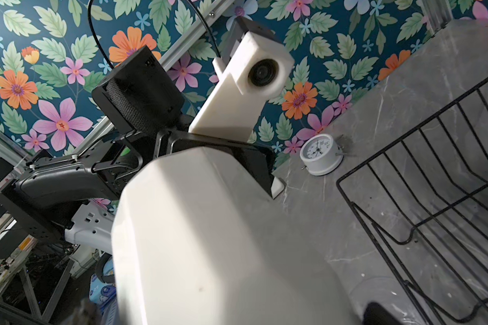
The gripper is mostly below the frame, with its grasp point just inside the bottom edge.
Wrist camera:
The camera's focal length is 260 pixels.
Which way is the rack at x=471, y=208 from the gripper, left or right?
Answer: right
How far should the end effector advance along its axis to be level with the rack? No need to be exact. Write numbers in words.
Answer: two hundred thirty-three millimetres
